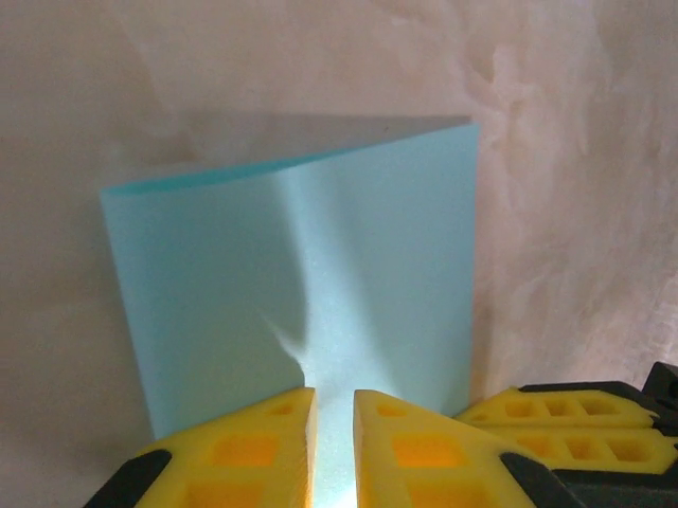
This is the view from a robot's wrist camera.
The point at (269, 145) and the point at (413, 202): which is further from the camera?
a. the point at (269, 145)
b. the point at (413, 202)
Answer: b. the point at (413, 202)
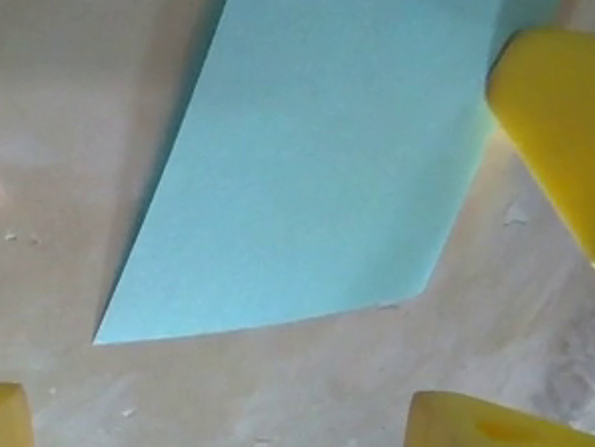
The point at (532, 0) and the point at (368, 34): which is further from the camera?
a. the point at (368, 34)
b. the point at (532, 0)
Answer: b. the point at (532, 0)
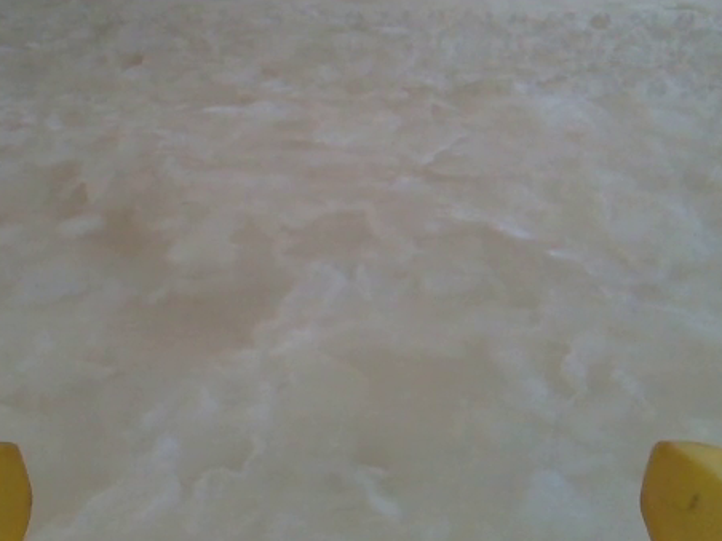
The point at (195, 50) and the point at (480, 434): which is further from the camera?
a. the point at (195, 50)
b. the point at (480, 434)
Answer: a. the point at (195, 50)
